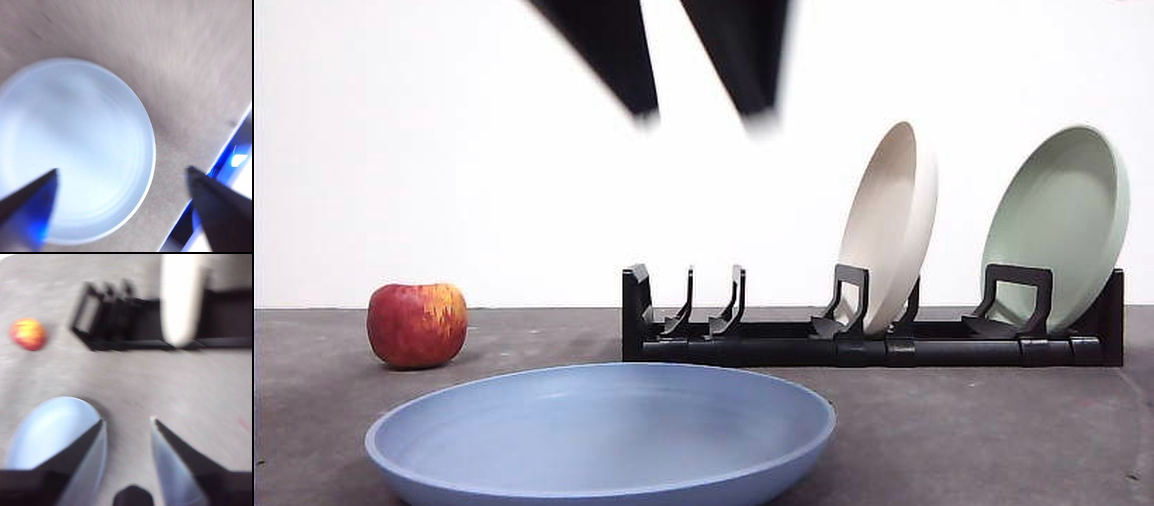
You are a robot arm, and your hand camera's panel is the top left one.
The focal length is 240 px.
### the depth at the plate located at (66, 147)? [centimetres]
27.6 centimetres

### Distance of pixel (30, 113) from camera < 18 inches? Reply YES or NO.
YES

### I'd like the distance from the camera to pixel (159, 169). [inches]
10.5 inches

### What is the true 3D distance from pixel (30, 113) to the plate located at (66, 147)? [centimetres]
6.1 centimetres

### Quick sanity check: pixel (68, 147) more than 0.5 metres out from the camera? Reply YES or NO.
NO

